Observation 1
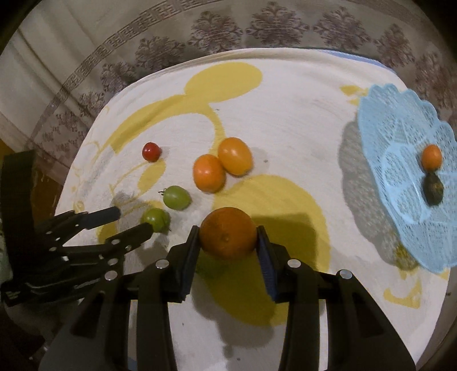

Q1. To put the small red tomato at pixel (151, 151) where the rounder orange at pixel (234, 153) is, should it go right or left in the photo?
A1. right

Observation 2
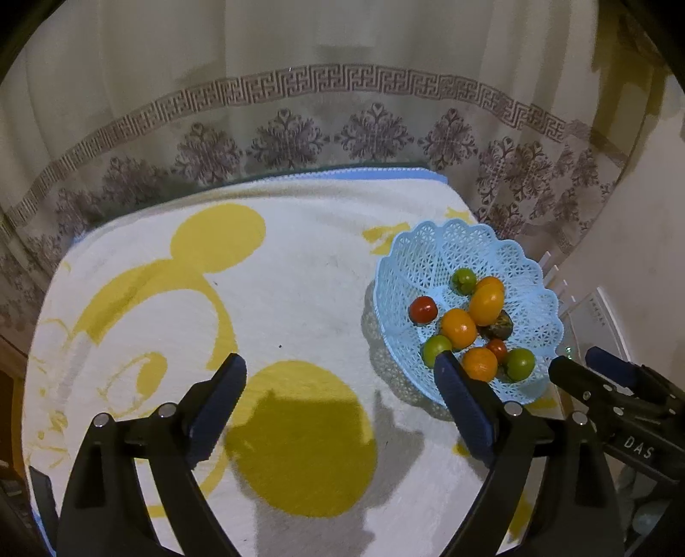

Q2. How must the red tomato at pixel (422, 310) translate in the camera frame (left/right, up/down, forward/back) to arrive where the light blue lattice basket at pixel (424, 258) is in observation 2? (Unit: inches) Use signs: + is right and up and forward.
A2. (0.5, 2.2, 1.3)

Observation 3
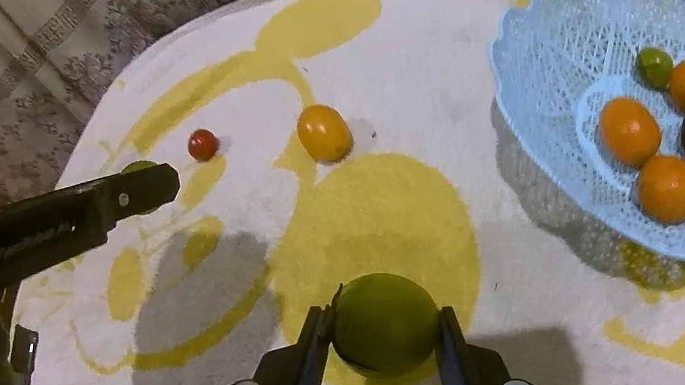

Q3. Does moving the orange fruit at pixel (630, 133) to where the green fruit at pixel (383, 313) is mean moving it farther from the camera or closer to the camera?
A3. closer

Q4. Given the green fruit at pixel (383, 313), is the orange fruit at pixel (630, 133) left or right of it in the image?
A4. right

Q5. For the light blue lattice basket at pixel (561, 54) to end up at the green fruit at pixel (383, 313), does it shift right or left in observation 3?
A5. left

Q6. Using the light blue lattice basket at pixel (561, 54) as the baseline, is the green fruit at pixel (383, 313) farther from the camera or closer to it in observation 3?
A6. closer

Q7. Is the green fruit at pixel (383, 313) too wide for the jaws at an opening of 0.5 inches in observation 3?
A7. Yes.

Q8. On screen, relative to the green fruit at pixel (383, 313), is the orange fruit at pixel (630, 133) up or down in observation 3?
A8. up

